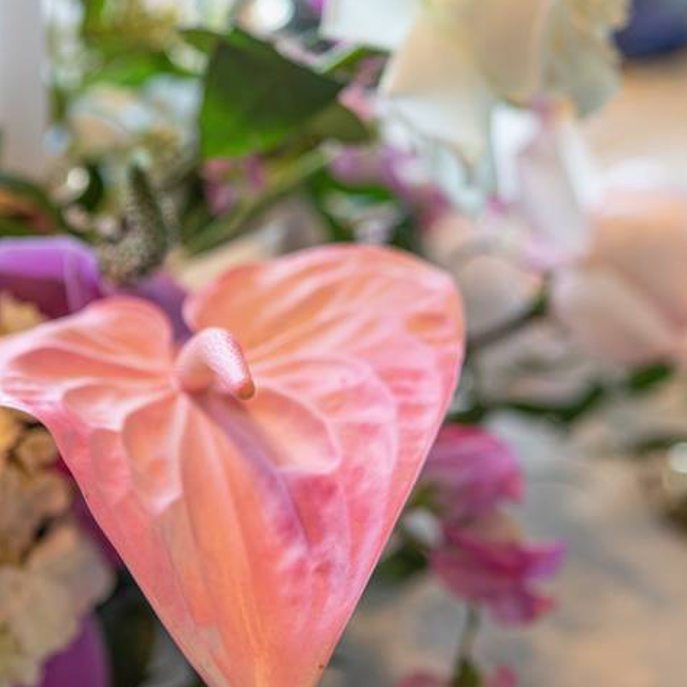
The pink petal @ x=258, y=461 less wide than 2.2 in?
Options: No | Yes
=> No
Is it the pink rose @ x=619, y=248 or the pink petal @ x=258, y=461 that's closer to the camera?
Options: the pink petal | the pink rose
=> the pink petal
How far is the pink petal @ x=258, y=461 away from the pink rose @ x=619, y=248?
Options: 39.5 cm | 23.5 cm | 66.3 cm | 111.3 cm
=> 23.5 cm
